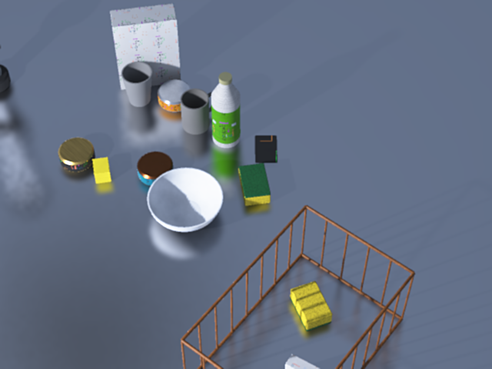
How far is the surface at (x=385, y=95) from me, looking through this camera? I need it in m.
It's roughly 2.48 meters from the lens.

How far is the sponge at (x=310, y=306) from me, looking through this camera? I need it in m.
It's roughly 2.06 meters from the lens.

How far is the cup at (x=137, y=82) from me, looking through this camera? I need it in m.
It's roughly 2.46 meters from the lens.

How far is the bottle at (x=226, y=112) from me, looking through this camera? I need it in m.
It's roughly 2.27 meters from the lens.

How far is the can at (x=76, y=154) from me, looking through this camera? I need it in m.
It's roughly 2.31 meters from the lens.

How far is the surface at (x=75, y=153) from me, looking through this camera? I need it in m.
It's roughly 2.31 meters from the lens.

Do you think the surface at (x=196, y=177) or the surface at (x=207, y=33) is closer to the camera?
Closer: the surface at (x=196, y=177)

